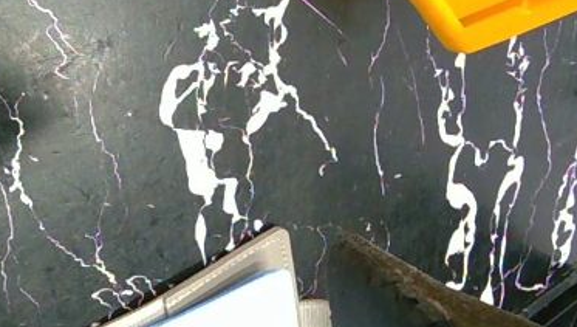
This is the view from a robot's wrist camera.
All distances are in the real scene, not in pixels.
Q: What distance is there between the spot at (549, 135) and the spot at (486, 189)? No need to be exact.
A: ~6 centimeters
Q: distance from the spot at (341, 287) to the spot at (430, 234)? No need to be exact.
A: ~21 centimeters
Q: How far does the spot at (174, 315) lie from the point of view of this shot? No need to be exact.
A: ~23 centimeters
Q: In terms of depth, which comes first from the camera: the spot at (412, 13) or the spot at (549, 135)?
A: The spot at (412, 13)
Q: How far does the camera sit from the spot at (467, 67)? No need to be exact.
A: ~32 centimeters
Q: Compute the depth of the spot at (430, 234) in camera coordinates. No need to be exact.
A: ~34 centimeters
Q: Report the depth value at the spot at (486, 189). No need to be exact.
A: ~36 centimeters
Q: Please tell me the depth of the spot at (341, 287) as seen from the camera. No need to be exact.
A: ~14 centimeters
